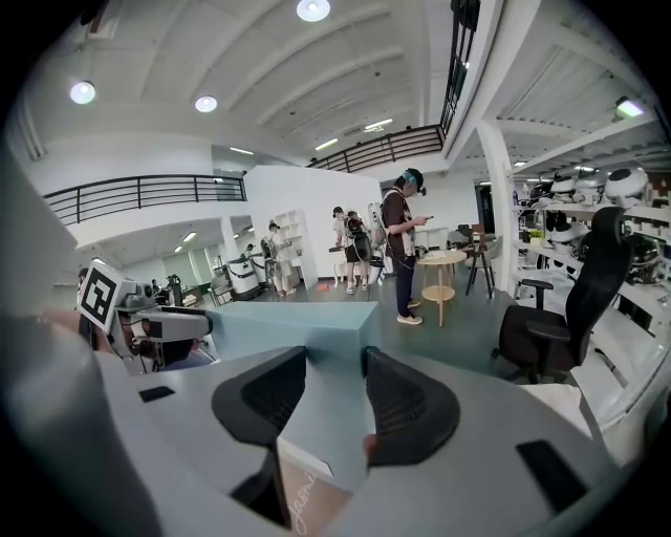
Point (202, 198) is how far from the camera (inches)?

135.2 in.

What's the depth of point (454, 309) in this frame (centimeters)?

163.6 cm.

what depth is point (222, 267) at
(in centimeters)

355.1 cm.

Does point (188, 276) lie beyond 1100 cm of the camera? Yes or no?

No.

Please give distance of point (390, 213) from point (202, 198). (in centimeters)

492.9 cm.

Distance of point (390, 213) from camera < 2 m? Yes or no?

Yes.

